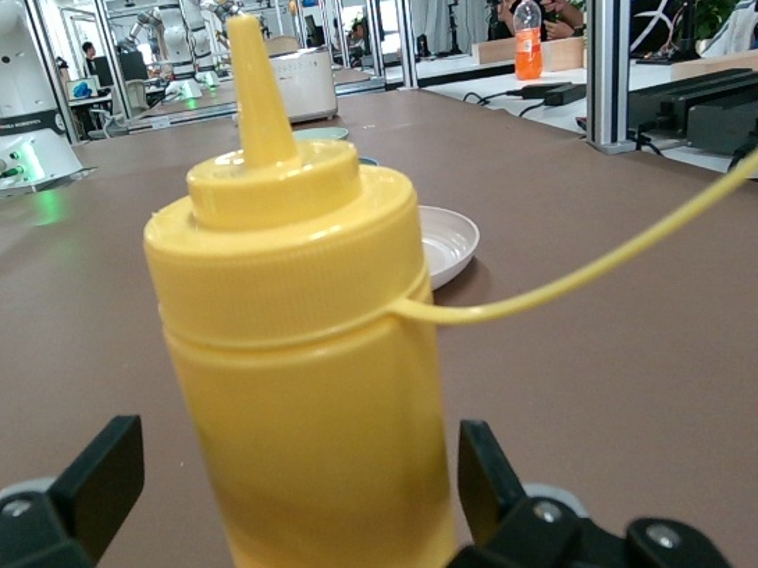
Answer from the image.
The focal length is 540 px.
- Tool tip moves 20 centimetres along its heading. Still short of the plate at (451, 237) afterwards?
= yes
- Do we move right or left to line up with the plate at (451, 237)?
= right
- How far would the fingers have to move in a straight line to touch the yellow bottle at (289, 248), in centimeters? A rough figure will do.
= 9
